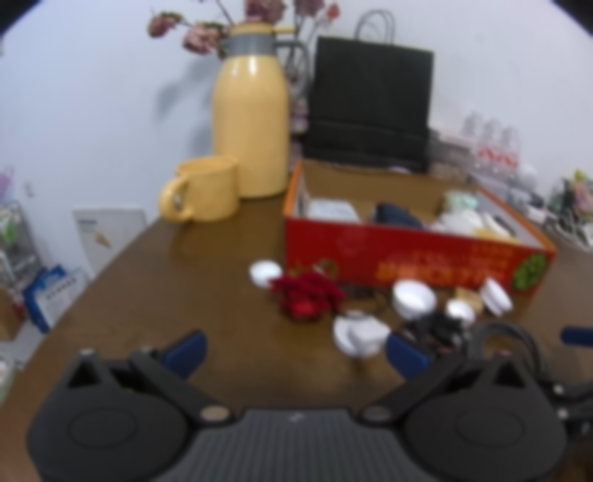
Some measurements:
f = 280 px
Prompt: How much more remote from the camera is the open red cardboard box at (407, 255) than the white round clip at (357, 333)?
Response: 1.9 inches.

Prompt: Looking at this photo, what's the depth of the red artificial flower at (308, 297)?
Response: 8.2 inches.

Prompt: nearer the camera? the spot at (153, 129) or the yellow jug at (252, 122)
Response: The yellow jug at (252, 122).

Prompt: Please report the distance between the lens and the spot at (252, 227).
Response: 14.5 inches.

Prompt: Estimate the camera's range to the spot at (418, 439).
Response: 1.9 inches.

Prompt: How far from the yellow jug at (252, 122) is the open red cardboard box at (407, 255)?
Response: 12.5 inches.

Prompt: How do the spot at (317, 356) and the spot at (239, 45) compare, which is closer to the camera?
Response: The spot at (317, 356).

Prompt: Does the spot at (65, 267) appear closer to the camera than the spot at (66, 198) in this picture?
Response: No.

